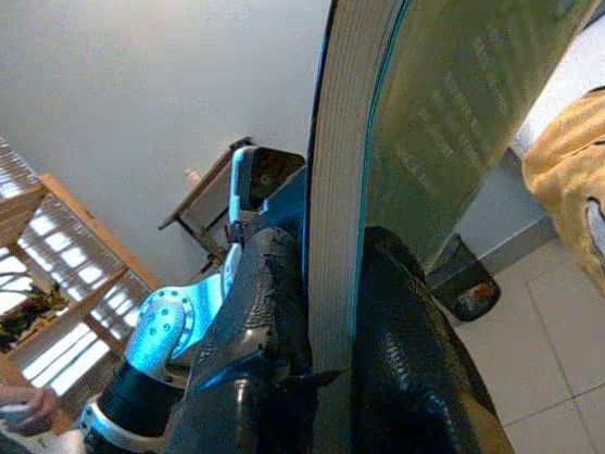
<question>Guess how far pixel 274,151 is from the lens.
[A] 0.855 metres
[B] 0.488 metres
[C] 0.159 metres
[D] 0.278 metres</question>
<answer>D</answer>
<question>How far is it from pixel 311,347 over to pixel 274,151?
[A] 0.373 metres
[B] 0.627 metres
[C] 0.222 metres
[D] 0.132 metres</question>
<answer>C</answer>
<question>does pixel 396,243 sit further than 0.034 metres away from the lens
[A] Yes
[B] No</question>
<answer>A</answer>
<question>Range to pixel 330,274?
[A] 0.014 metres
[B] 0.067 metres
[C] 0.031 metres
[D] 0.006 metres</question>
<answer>B</answer>
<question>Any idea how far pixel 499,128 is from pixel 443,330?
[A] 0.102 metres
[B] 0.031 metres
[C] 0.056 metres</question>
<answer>A</answer>
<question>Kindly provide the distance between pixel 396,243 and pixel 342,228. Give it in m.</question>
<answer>0.017 metres.</answer>
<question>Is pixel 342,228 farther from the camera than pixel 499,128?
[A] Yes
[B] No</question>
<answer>B</answer>
